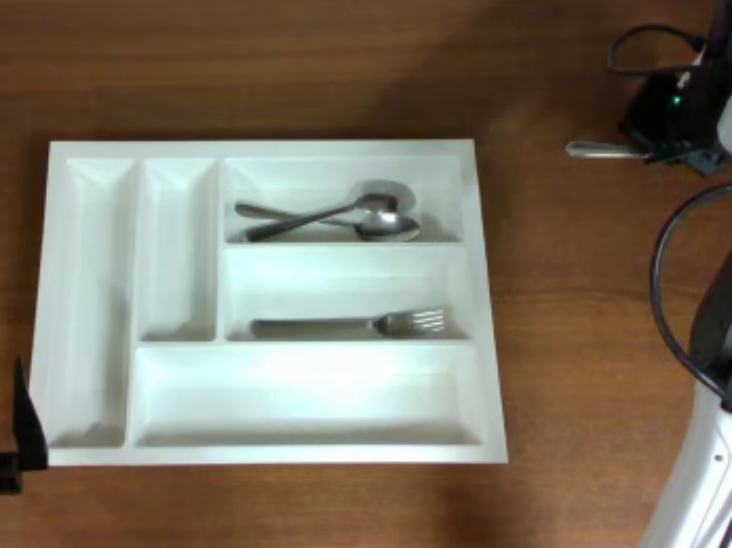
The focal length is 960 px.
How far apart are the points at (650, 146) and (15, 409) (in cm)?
64.5
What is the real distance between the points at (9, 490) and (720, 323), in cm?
52.1
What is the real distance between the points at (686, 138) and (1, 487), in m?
0.672
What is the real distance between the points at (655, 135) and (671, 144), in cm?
1.9
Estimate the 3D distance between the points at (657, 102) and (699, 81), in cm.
14.1
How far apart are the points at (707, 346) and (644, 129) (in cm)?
36.5
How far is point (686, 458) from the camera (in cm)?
65.9
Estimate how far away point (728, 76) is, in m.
0.759
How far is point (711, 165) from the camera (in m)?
0.928
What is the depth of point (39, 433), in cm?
71.6
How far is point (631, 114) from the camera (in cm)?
92.8
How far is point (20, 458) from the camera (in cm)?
74.3
